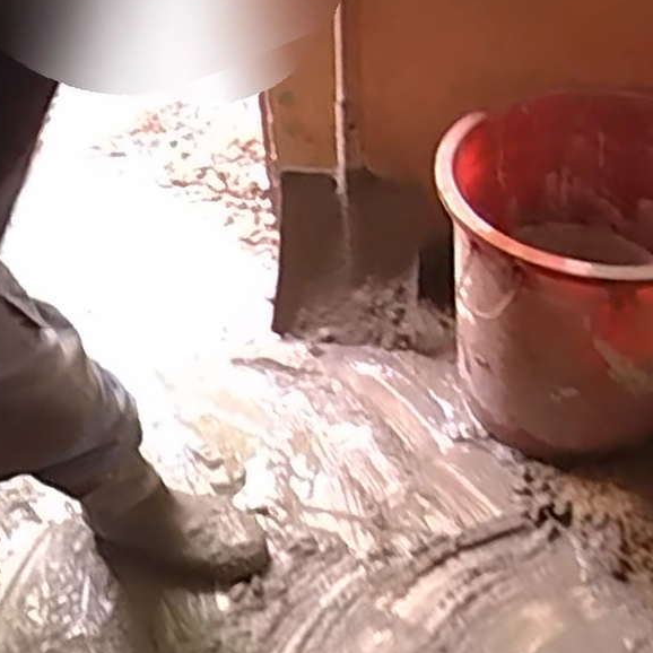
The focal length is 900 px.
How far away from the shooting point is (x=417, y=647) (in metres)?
1.070

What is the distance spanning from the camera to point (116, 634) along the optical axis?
3.648 ft

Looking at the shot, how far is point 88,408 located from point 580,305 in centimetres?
55.2

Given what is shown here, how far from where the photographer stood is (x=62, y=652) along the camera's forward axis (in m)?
1.102

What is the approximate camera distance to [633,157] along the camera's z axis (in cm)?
121.9

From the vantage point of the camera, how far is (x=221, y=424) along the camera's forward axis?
1339 mm

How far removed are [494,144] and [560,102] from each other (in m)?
0.110

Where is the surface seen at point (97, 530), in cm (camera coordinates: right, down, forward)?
(-29.5, 26.4, 119.3)

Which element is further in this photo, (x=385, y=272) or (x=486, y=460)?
(x=385, y=272)

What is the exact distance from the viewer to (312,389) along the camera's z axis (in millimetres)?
1376

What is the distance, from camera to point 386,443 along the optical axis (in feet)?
4.264

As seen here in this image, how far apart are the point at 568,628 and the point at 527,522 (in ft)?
0.485

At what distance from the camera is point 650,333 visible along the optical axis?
1040mm

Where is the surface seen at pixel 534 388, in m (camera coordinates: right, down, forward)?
(0.266, 0.078, 1.127)

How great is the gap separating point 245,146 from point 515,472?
0.854 metres

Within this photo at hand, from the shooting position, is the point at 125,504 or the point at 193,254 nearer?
the point at 125,504

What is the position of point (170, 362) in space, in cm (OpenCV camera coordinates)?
(-24.6, 5.6, 143.8)

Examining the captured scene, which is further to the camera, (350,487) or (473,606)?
(350,487)

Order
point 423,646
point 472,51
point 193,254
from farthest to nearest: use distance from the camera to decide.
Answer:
point 193,254
point 472,51
point 423,646

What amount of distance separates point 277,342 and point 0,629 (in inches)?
22.32

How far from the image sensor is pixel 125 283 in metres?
1.616

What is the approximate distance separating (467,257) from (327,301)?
38.4 centimetres

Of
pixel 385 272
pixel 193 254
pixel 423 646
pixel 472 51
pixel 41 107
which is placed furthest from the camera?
pixel 193 254
